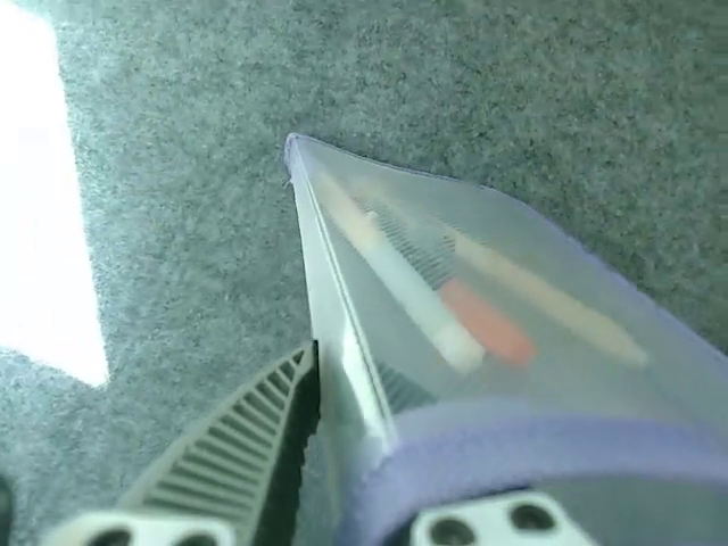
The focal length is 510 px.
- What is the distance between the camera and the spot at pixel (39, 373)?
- About 24.2 cm
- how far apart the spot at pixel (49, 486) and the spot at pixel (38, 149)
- About 15.8 cm
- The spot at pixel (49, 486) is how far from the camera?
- About 24.2 cm
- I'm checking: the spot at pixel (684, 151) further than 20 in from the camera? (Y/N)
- N
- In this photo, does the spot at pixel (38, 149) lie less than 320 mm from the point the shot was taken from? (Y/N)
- Y
